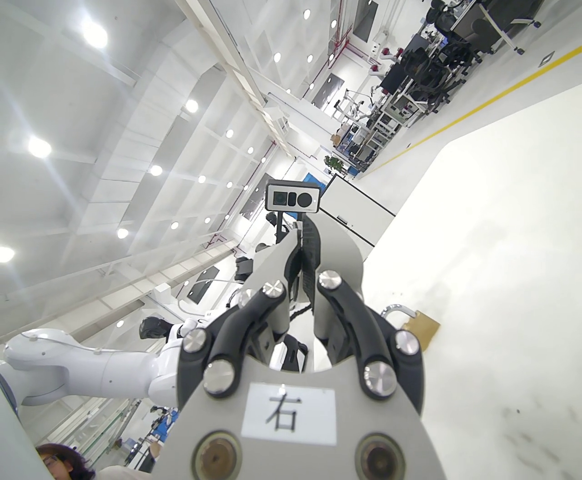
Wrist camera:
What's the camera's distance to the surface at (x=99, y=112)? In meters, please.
Estimated at 2.24 metres.
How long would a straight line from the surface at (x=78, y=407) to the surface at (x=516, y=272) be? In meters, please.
~5.91 metres
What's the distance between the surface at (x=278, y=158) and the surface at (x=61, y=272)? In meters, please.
Close to 4.72 metres.
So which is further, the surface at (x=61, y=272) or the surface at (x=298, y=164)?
The surface at (x=298, y=164) lies farther out.
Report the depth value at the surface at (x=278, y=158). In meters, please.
Estimated at 5.69 metres.
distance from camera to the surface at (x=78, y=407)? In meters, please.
It's about 3.26 metres away.
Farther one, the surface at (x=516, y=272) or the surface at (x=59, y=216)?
It's the surface at (x=59, y=216).
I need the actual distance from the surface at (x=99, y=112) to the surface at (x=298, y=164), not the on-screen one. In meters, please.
4.09 metres
